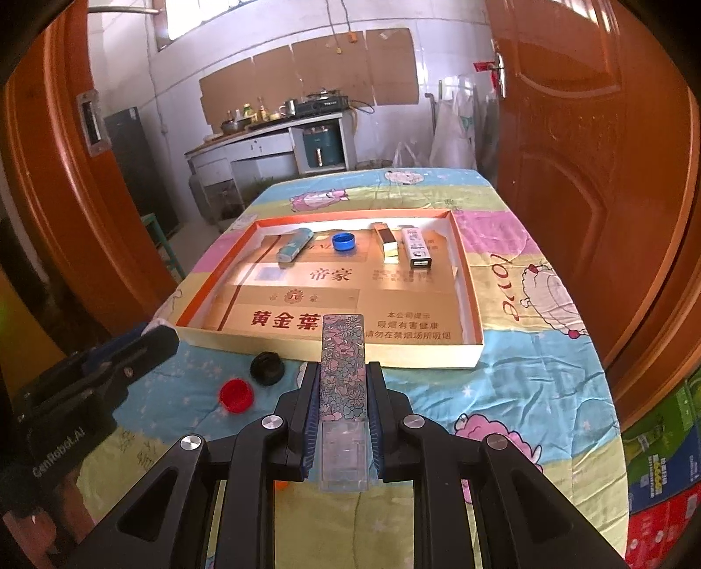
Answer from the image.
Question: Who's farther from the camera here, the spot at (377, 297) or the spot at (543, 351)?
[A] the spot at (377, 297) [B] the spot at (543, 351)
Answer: A

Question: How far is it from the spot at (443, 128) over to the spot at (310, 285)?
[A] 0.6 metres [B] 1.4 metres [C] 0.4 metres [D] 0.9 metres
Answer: B

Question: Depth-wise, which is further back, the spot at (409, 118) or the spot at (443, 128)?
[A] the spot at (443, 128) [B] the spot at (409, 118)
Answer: B

